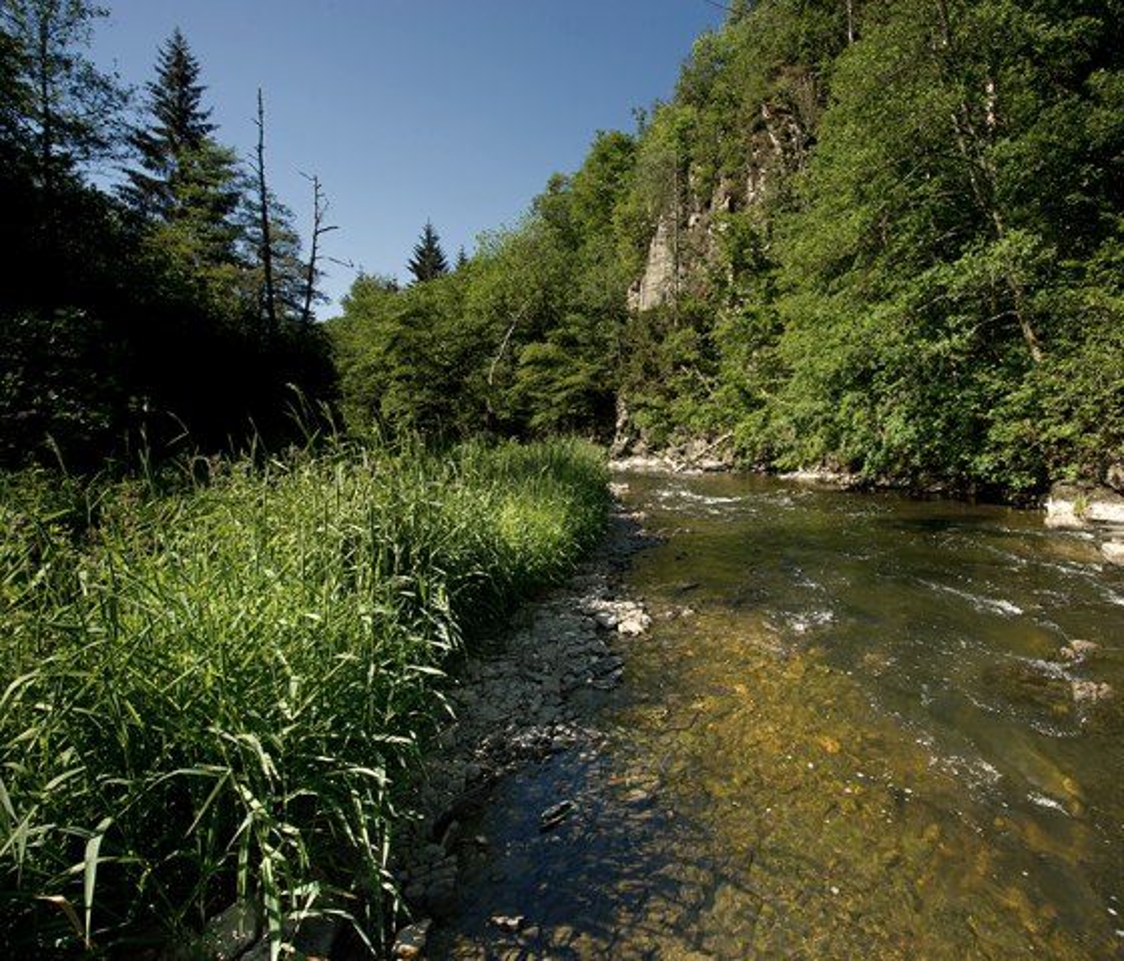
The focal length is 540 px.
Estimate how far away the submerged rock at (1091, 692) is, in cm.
435.9
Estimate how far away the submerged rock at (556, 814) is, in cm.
317.6
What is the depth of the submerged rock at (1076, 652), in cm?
505.1
